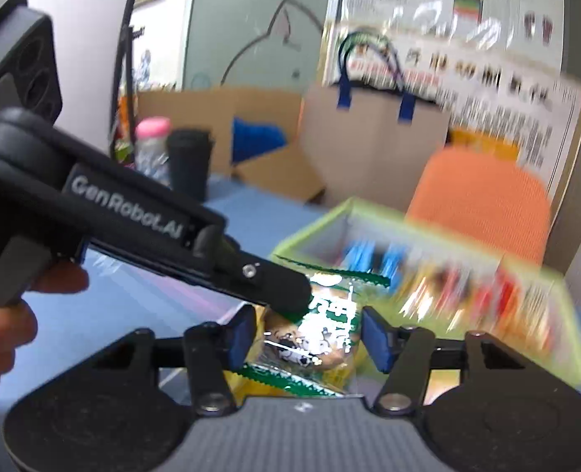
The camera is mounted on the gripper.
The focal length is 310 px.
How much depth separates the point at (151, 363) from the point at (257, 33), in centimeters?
108.3 cm
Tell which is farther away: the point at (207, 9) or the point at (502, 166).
the point at (207, 9)
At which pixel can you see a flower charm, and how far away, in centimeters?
I don't see the flower charm anywhere in the frame.
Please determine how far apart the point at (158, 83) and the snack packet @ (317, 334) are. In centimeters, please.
194.3 cm
